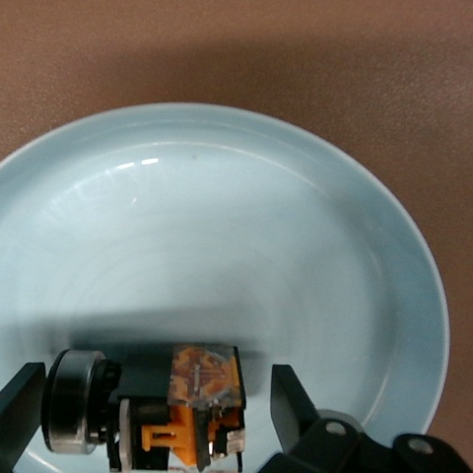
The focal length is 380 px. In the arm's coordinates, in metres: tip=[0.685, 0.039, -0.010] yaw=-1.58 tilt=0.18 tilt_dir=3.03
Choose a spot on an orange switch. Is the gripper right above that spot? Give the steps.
Orange switch: pixel (194, 404)
Going straight down, the gripper lands at: (158, 385)
Offset right in the picture ~ 0.016 m
Offset up in the picture ~ 0.023 m, after correcting for the viewing angle (in raw pixels, the point is below the landing spot)
Picture right, in the arm's axes = (cos(yaw), sin(yaw)) = (cos(-1.58), sin(-1.58)) = (-0.009, -1.000)
Picture up, in the arm's axes = (-sin(yaw), cos(yaw)) = (1.000, -0.009)
Move = offset right * picture right + offset up * picture up = 0.016 * (-0.009, -1.000) + 0.023 * (1.000, -0.009) = (0.023, -0.016) m
Goal = tip + move = (0.685, 0.039) + (0.023, -0.016) = (0.708, 0.023) m
Distance to move = sqrt(0.023**2 + (-0.016)**2) = 0.028 m
Lined up (within 0.02 m)? 0.028 >= 0.02, so no
